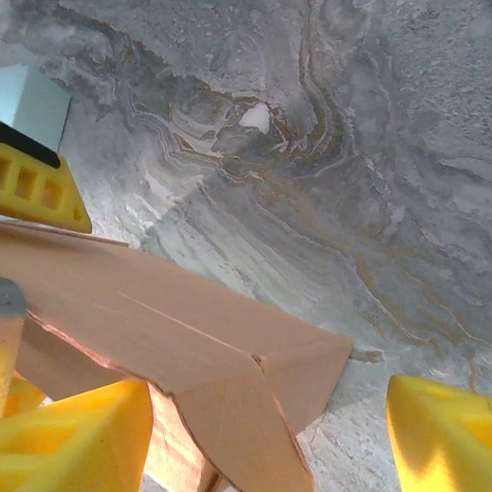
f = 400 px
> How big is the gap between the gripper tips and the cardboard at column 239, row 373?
11 millimeters.
